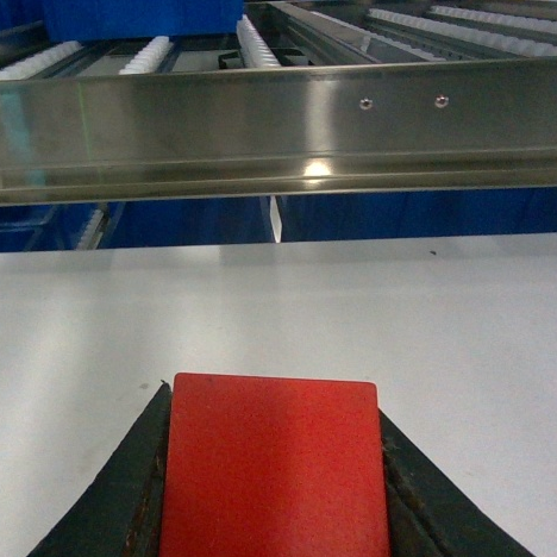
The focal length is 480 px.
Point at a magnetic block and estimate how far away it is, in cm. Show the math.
Pixel: (274, 476)
Opposite edges: (167, 471), (383, 471)
Size in the image = 383 - 167 = 216 px
True size ~ 3.5 cm
Distance from the camera = focal length * true size / size in the image = 480 * 3.5 / 216 = 7.8 cm
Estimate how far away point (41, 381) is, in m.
0.37
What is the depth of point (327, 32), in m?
0.56
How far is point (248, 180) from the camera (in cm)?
40.0
